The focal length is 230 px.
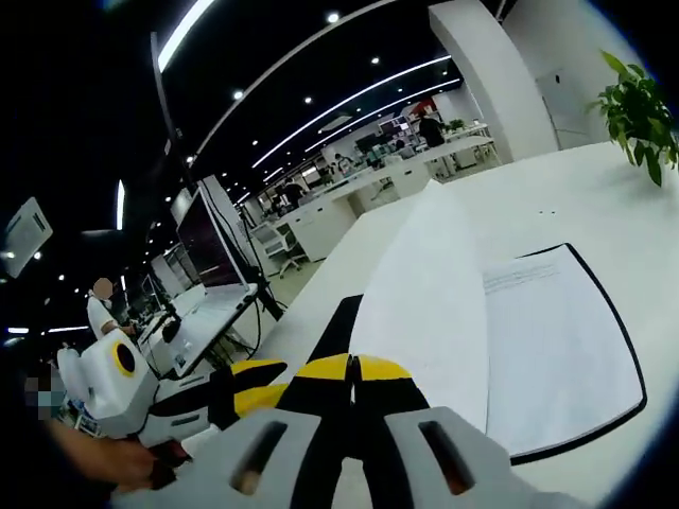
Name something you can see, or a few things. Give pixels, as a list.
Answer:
- page (424, 285)
- person (100, 301)

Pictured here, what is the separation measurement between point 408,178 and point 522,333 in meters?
2.201

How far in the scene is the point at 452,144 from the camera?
2400mm

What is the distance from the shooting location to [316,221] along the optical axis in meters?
2.699

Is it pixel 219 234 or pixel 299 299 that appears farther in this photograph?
pixel 299 299

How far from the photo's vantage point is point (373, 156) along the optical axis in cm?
511.5

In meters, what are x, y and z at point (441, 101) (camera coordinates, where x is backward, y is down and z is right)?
(-4.755, -4.505, 2.635)

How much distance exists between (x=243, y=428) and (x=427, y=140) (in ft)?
15.300

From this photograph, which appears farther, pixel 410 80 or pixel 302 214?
pixel 410 80

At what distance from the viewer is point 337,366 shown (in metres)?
0.098

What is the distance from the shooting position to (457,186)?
2.656 ft

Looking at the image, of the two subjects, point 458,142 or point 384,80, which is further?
point 384,80

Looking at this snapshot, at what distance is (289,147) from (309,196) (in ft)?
5.935

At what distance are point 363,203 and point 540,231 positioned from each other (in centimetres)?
307.8

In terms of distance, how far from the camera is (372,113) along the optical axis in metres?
5.082

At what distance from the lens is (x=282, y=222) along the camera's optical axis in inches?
121.75

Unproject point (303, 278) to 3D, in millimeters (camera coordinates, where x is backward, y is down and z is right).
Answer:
(-2757, 224, -558)

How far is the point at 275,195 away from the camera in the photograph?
5.030m
